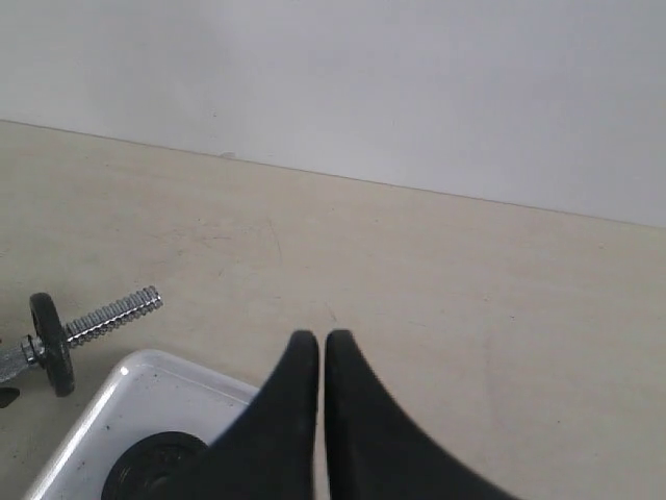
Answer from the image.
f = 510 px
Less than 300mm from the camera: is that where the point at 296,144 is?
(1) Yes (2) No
2
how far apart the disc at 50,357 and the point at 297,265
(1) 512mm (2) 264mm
2
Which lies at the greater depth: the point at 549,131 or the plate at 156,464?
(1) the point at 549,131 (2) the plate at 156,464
1
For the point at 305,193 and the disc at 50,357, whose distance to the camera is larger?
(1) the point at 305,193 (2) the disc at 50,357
1
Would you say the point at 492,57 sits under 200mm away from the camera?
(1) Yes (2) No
2
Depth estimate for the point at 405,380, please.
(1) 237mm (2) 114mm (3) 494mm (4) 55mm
3
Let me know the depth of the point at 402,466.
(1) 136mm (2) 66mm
2
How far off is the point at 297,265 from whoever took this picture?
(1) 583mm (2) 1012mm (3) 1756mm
1
